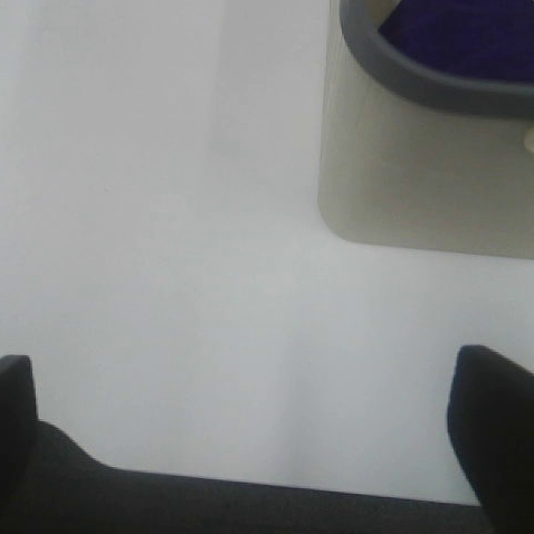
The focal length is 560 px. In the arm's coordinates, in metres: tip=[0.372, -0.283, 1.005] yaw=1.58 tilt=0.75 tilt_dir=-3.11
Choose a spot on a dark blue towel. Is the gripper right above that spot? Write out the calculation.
Dark blue towel: at (490, 36)
Spot straight below the gripper: (234, 447)
Offset right in the picture ~ 0.209 m
Offset up in the picture ~ 0.317 m
Picture right, in the arm's axes = (cos(yaw), sin(yaw)) = (cos(1.58), sin(1.58)) = (-0.009, 1.000)
Picture up, in the arm's axes = (-sin(yaw), cos(yaw)) = (-1.000, -0.009)
Move = offset right * picture right + offset up * picture up = 0.209 * (-0.009, 1.000) + 0.317 * (-1.000, -0.009) = (-0.319, 0.206) m
Goal = tip + move = (0.372, -0.283) + (-0.319, 0.206) = (0.053, -0.077) m
Distance to move = sqrt((-0.319)**2 + 0.206**2) = 0.380 m
Lined up (within 0.02 m)? 0.380 >= 0.02, so no
